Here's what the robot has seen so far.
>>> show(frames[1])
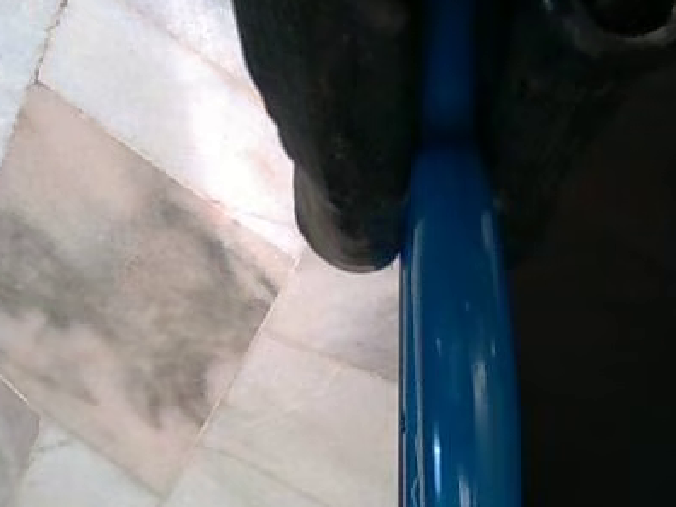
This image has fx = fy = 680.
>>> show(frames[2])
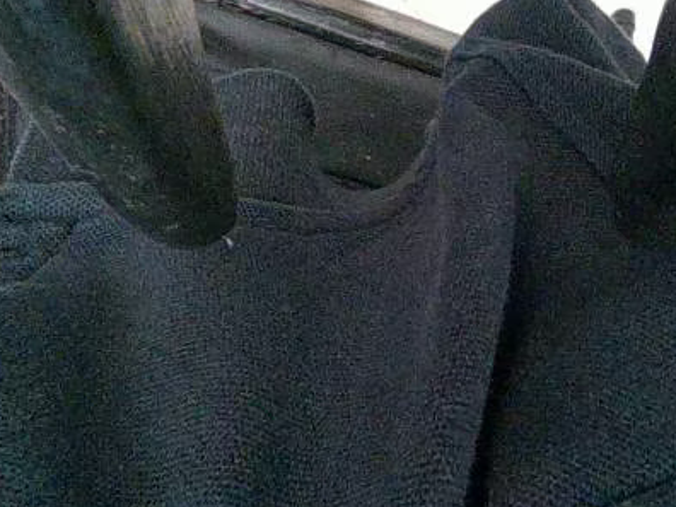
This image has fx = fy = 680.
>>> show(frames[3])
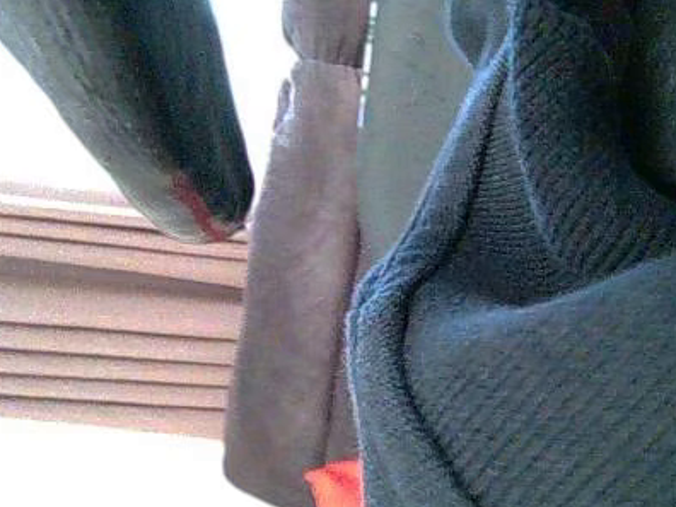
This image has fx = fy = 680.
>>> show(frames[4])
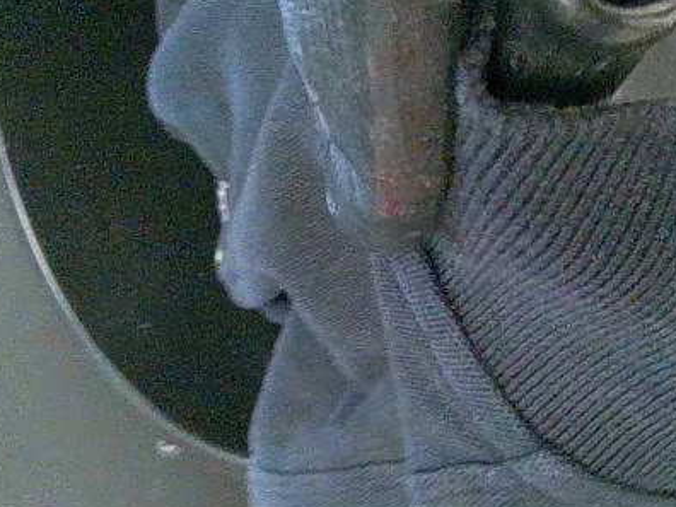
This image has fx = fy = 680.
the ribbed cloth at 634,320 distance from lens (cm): 7
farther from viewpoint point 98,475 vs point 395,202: point 98,475
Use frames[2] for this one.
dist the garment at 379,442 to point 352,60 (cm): 21
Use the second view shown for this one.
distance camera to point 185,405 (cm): 10
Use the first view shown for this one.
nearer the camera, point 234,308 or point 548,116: point 548,116
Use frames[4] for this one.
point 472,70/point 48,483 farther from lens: point 48,483
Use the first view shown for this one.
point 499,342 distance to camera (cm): 6
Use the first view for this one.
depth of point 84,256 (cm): 73
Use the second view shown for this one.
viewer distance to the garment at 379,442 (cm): 9
